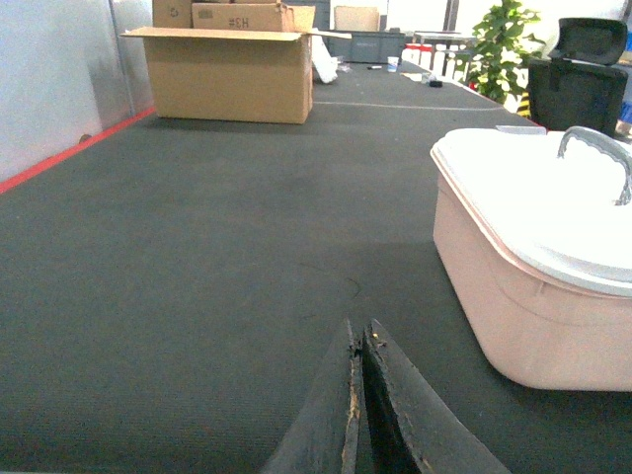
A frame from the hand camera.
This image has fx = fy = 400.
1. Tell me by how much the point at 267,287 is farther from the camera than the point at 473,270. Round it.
9 centimetres
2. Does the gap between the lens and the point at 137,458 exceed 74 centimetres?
no
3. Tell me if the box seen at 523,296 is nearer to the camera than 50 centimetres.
yes
